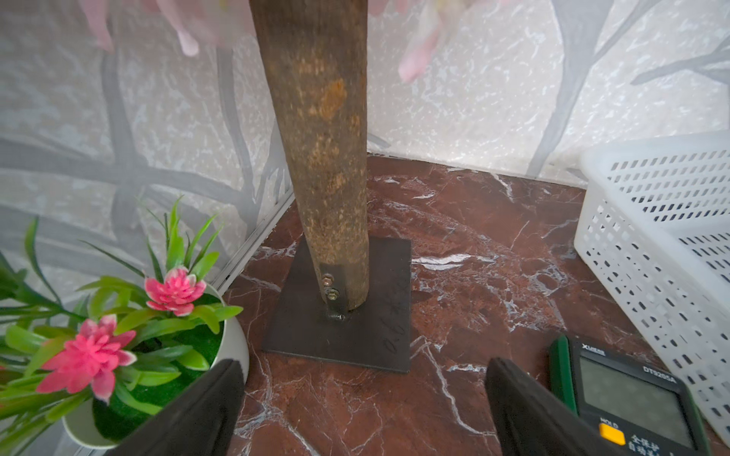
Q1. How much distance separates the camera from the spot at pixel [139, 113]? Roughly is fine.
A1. 24 centimeters.

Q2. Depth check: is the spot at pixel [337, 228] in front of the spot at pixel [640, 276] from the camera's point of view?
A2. Yes.

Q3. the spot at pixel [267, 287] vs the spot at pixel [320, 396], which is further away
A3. The spot at pixel [267, 287].

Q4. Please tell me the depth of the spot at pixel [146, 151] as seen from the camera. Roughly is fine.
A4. 25 centimeters.

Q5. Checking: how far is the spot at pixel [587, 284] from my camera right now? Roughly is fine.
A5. 28 centimeters.

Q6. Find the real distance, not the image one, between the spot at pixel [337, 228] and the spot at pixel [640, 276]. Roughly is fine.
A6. 26 centimeters.

